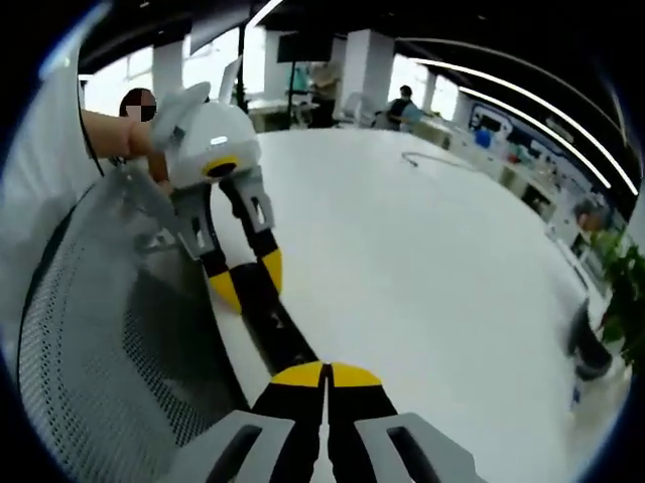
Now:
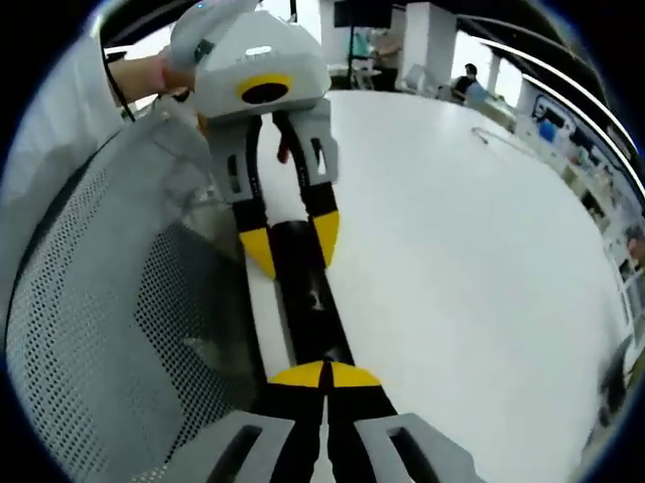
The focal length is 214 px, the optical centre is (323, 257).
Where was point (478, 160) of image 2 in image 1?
[408, 184]
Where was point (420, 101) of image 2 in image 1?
[356, 132]
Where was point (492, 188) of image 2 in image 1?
[422, 208]
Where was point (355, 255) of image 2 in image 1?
[301, 286]
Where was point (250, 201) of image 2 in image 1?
[213, 252]
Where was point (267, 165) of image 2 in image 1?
[218, 214]
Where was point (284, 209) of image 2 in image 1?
[237, 255]
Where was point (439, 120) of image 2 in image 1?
[375, 149]
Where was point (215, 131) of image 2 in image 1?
[180, 197]
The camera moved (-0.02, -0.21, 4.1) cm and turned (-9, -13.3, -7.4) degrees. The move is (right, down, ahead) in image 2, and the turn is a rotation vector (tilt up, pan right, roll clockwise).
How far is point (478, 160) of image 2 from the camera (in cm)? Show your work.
Same point in image 1: (408, 184)
Lens distortion: too large to triangulate
Estimated depth ~ 32.3 cm
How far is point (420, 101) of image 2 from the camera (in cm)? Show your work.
Same point in image 1: (356, 132)
Lens distortion: too large to triangulate
Estimated depth ~ 60.8 cm
